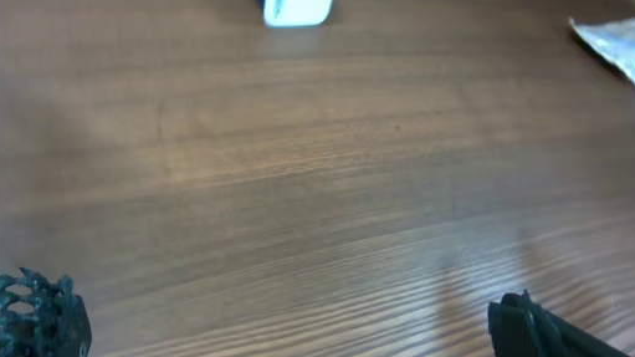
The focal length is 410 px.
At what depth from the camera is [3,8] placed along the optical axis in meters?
0.398

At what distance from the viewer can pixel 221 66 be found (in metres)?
0.436

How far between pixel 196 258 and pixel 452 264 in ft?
0.749

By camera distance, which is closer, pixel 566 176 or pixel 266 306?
pixel 266 306

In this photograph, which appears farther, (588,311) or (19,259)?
(588,311)

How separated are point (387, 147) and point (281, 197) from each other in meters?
0.137

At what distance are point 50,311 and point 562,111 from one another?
627 mm

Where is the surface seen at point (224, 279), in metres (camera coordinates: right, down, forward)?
(-0.073, 0.078, 0.310)

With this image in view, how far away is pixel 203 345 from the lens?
0.281 meters

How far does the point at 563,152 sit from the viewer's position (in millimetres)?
512

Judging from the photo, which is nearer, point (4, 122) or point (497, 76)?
point (4, 122)

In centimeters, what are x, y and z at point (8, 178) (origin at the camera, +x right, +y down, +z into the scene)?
(-24.7, 0.0, 30.5)

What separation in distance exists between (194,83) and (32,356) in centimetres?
37.1

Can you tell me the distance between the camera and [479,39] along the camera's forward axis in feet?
1.997

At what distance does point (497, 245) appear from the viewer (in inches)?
15.84

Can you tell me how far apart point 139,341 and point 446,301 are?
0.248 meters

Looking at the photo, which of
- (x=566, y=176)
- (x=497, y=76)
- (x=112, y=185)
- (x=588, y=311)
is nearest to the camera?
(x=112, y=185)

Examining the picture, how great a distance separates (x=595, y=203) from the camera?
0.476 metres

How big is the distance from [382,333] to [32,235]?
27.7cm

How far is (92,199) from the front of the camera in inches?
12.42

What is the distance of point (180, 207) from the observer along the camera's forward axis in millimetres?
333

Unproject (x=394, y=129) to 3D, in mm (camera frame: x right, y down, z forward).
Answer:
(85, -54, 453)

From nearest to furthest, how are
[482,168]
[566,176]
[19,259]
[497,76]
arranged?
[19,259] → [482,168] → [566,176] → [497,76]
